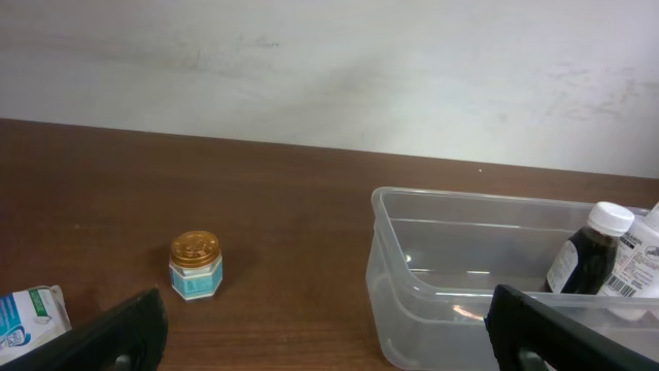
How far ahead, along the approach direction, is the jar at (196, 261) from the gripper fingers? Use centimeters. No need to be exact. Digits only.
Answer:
15
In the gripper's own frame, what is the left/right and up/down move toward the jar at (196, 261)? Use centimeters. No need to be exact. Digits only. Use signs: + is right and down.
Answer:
[-11, +10]
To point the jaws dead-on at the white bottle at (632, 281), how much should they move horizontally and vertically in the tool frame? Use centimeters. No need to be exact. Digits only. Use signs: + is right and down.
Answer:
[+30, +16]
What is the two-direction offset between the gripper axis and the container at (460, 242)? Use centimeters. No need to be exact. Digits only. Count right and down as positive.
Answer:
[+14, +13]
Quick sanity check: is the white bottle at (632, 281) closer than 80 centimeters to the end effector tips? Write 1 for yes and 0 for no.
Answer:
1
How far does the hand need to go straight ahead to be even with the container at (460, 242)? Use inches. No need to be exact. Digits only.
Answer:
9
